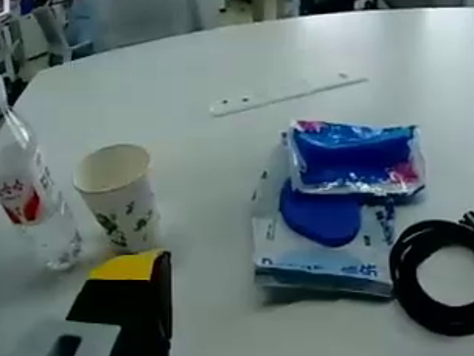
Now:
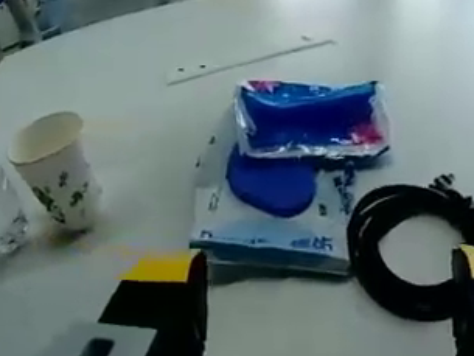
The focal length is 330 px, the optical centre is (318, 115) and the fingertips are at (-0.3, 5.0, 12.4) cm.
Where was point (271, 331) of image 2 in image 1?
[323, 345]
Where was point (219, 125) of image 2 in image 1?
[270, 160]
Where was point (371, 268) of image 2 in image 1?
[410, 291]
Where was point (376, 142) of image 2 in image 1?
[413, 180]
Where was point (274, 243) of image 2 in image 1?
[327, 269]
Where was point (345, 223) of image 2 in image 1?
[388, 252]
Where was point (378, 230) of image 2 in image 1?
[416, 258]
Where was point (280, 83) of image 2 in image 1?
[326, 123]
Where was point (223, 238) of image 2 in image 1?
[282, 265]
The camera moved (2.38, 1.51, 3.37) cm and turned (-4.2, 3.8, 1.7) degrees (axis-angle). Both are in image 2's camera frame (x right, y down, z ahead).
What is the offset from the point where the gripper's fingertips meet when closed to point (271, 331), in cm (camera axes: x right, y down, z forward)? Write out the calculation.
In image 1: (323, 345)
Lens distortion: too large to triangulate
Depth by eye: about 16.2 cm
Right of the camera: about -2.8 cm
Down from the camera: about 12.7 cm
From the fingertips = (right, down, depth) - fingertips = (-2.8, 12.7, 16.2) - (-0.3, 5.0, 12.4) = (-2.5, 7.7, 3.8) cm
Between the fingers? no
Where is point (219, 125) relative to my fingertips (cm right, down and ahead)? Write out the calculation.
In image 1: (270, 160)
Lens distortion: too large to triangulate
Depth by eye: about 32.3 cm
Right of the camera: about -10.0 cm
Down from the camera: about 0.9 cm
From the fingertips = (right, down, depth) - fingertips = (-10.0, 0.9, 32.3) - (-0.3, 5.0, 12.4) = (-9.7, -4.1, 19.9) cm
Between the fingers? no
